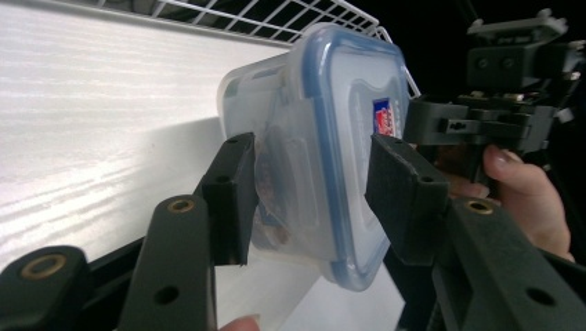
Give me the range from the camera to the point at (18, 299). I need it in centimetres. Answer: 5.0
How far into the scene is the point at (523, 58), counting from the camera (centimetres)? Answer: 21.1
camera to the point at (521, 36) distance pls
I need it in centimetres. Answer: 22.1
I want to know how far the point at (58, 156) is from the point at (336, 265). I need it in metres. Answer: 0.199
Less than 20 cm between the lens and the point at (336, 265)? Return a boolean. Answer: True
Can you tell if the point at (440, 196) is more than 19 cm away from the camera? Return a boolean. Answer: False
